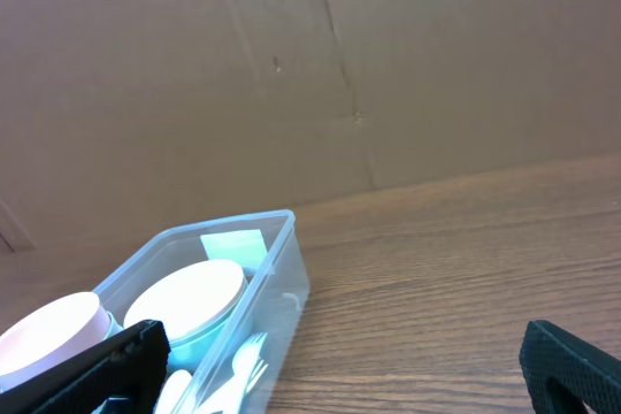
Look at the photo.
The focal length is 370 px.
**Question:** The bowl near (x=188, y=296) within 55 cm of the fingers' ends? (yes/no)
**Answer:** yes

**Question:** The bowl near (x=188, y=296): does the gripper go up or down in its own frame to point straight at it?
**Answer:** down

